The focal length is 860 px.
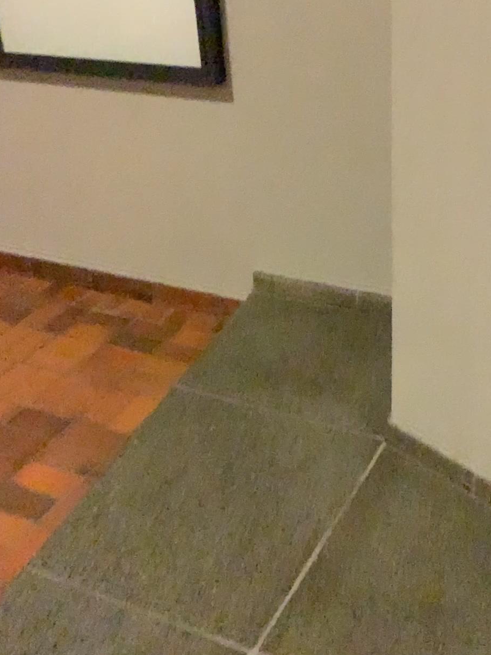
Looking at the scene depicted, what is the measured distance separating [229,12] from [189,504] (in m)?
1.49

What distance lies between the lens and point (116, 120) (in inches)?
120

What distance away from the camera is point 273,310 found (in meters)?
2.87

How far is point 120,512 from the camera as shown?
6.87 feet

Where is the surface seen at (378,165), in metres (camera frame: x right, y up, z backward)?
(0.41, 0.50, -2.61)

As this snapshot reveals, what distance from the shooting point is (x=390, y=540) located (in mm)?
1935

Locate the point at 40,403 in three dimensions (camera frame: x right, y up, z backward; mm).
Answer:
(-660, -244, -2813)

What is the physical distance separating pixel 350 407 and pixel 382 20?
1.08 meters

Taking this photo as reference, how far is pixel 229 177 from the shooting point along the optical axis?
9.57 feet

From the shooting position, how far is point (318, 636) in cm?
172

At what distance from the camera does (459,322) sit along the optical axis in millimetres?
1896

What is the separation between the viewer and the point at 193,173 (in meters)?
2.99

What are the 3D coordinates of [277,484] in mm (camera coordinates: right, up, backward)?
(81, -388, -2136)

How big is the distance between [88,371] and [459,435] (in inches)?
55.2

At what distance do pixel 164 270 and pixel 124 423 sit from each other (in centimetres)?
77

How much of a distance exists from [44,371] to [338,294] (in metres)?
1.04

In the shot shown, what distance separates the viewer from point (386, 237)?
2747 mm
